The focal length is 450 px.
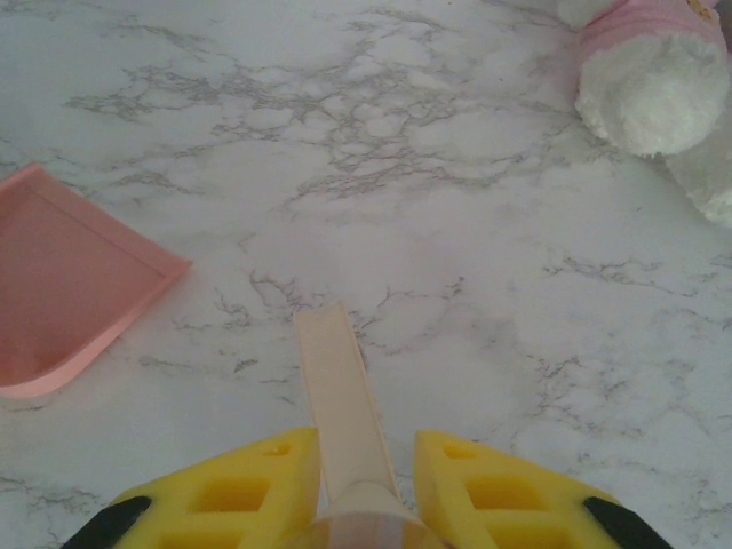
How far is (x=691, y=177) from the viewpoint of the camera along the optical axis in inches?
13.16

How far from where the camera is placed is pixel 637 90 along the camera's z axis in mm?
258

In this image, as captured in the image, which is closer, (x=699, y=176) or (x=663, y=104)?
(x=663, y=104)

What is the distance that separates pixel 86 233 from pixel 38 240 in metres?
0.030

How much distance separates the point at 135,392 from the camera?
0.263 meters

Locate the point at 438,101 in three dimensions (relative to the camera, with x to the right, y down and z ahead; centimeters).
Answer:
(6.5, -15.7, 39.7)

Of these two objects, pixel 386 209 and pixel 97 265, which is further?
pixel 386 209

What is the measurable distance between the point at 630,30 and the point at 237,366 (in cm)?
37.4

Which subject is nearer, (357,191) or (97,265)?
(97,265)

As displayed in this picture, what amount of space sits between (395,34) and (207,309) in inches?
12.57

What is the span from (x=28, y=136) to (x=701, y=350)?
515 mm

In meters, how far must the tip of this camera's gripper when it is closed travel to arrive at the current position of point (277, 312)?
0.210

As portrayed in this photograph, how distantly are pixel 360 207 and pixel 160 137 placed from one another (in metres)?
0.166

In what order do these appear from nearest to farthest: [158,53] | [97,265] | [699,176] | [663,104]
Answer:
[663,104] → [97,265] → [699,176] → [158,53]

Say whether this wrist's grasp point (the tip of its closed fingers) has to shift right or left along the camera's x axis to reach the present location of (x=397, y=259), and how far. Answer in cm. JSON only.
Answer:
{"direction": "right", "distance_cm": 2.2}

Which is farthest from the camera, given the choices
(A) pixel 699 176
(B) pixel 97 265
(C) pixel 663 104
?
(A) pixel 699 176

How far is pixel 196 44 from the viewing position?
1.304ft

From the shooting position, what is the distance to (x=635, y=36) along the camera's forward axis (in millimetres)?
334

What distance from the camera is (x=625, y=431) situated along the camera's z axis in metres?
0.283

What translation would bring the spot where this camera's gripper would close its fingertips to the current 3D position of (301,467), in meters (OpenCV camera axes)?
(-0.011, -0.005, -0.019)

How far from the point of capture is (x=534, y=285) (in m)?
0.324

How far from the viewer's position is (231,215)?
0.323m

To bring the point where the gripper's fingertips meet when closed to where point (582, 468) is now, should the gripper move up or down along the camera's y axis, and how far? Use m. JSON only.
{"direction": "down", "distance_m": 0.079}

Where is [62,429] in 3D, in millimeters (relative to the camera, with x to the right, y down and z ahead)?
(-170, 85, 250)

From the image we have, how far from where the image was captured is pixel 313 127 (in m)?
0.368

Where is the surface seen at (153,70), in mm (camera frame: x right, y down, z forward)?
(-179, -176, 378)

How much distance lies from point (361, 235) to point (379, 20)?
9.83 inches
